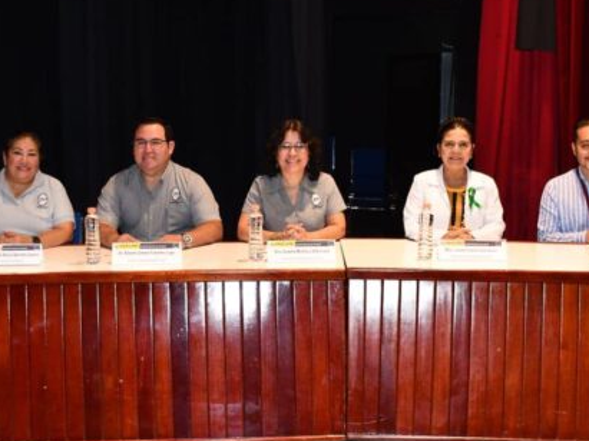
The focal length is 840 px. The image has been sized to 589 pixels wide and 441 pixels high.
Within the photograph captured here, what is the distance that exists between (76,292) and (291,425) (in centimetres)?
75

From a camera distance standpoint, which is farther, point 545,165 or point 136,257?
point 545,165

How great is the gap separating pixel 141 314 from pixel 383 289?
721 mm

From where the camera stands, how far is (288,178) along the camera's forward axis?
338 centimetres

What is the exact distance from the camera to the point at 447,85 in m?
3.96

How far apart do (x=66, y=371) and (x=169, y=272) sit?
42 centimetres

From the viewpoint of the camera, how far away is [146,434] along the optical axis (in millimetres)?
2516

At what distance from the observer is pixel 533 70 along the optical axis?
12.8 ft

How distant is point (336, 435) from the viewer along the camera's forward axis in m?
2.55

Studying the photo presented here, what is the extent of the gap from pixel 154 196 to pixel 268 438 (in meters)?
1.24

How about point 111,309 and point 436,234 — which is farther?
point 436,234

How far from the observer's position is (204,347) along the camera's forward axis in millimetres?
2507

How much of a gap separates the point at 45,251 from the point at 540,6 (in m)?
2.41

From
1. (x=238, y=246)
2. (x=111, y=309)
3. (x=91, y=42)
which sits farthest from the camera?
(x=91, y=42)

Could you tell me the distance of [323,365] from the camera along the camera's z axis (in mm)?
2521

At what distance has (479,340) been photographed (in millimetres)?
2508

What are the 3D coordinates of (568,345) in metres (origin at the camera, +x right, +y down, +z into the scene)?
(0.81, 0.37, 2.49)

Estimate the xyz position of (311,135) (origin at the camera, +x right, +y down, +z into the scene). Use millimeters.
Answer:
(68, -336, 3332)

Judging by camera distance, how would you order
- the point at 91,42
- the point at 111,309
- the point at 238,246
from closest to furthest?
the point at 111,309 < the point at 238,246 < the point at 91,42

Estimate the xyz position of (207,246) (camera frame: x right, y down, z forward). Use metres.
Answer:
(-0.31, 0.10, 3.04)

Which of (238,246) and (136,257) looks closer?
(136,257)

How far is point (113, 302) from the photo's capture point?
247 centimetres

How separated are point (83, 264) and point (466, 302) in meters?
1.18
